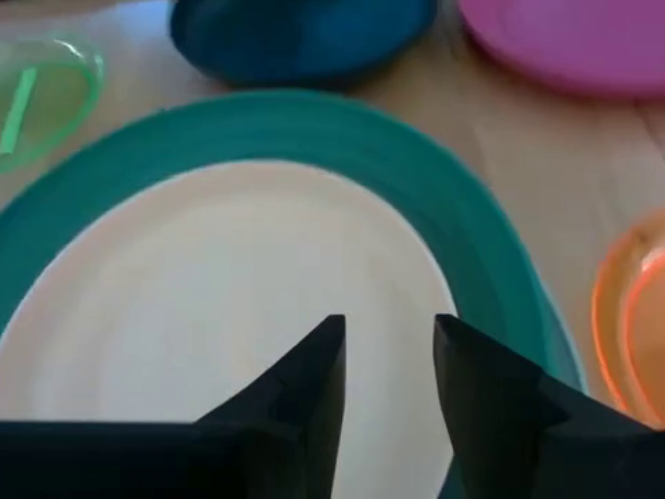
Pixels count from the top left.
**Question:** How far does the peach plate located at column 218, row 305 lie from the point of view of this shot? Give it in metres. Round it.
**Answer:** 0.22 m

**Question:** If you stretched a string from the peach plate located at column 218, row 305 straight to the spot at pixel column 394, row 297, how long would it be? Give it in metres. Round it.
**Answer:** 0.09 m

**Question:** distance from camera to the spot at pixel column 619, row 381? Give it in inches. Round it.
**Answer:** 7 in

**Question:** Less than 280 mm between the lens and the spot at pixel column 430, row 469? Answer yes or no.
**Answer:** yes

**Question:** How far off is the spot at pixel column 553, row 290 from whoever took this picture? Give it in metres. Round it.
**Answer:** 0.21 m

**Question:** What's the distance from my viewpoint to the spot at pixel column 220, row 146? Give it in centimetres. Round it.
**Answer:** 23 cm

